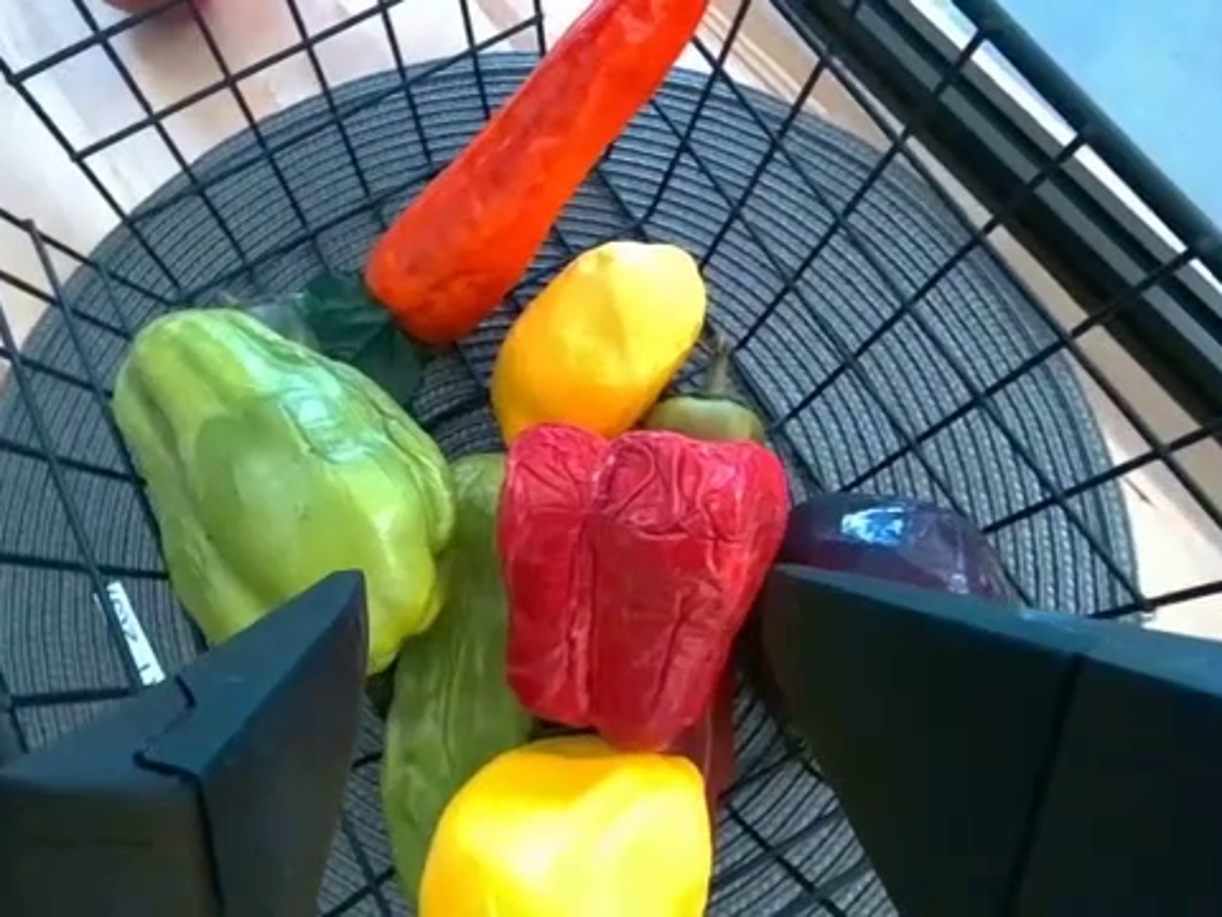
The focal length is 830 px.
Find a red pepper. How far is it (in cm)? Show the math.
Position in the image: (640, 526)
Edges: (611, 742), (655, 432)
Span in the image = sqrt((655 - 611)^2 + (742 - 432)^2) = 313 px
Real span: about 6.9 cm
Depth = focal length * real span / span in the image = 830 * 6.9 / 313 = 18.3 cm
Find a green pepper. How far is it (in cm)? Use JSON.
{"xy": [294, 469], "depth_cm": 18.0}
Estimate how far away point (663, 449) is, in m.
0.180
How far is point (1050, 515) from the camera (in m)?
0.252
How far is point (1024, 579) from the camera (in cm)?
24.7
